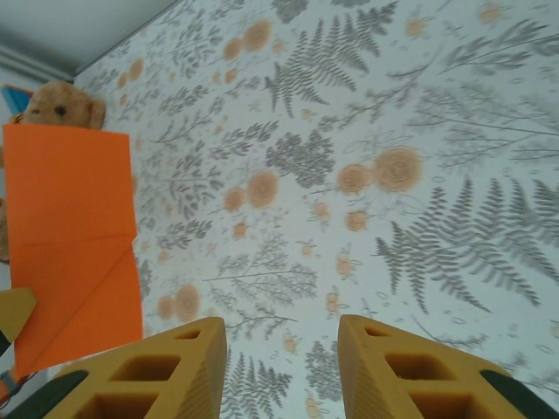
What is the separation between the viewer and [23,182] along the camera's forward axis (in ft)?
0.87

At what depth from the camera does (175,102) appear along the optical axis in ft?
1.62

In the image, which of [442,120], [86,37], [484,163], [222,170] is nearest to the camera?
[484,163]

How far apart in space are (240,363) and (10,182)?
0.27 m

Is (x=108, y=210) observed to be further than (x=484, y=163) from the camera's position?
Yes

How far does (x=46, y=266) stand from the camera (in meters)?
0.27

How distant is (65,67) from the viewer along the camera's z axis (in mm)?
762

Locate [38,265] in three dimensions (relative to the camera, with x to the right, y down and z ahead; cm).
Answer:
(-18.7, 4.4, 26.5)

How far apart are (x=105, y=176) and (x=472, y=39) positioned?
333 millimetres

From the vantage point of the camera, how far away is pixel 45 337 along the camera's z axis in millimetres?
259

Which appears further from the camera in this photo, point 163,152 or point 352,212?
point 163,152

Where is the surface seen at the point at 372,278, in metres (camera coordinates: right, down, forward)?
(0.079, 0.060, 0.297)

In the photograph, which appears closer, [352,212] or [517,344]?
[517,344]

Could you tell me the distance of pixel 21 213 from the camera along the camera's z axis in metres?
0.26

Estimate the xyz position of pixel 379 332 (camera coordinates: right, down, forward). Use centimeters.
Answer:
(2.4, 2.9, 8.2)

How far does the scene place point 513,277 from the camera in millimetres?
240

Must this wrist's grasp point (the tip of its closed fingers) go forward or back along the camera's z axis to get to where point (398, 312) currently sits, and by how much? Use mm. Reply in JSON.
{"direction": "forward", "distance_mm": 187}

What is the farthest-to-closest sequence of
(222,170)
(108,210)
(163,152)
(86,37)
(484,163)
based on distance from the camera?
(86,37) > (163,152) > (222,170) > (108,210) > (484,163)

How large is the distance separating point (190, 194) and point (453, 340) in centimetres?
33.4

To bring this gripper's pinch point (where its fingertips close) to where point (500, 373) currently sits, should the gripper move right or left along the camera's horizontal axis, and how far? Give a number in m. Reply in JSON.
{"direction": "right", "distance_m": 0.041}

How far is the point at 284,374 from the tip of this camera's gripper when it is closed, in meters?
0.27

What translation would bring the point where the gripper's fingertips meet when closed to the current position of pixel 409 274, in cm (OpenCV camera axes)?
(10.5, 1.9, 18.6)

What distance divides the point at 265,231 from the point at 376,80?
7.35 inches

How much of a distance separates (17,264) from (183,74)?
0.34m

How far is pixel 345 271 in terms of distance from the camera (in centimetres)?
31.2

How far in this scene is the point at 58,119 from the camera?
22.67 inches

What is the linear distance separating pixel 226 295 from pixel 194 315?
5.8 cm
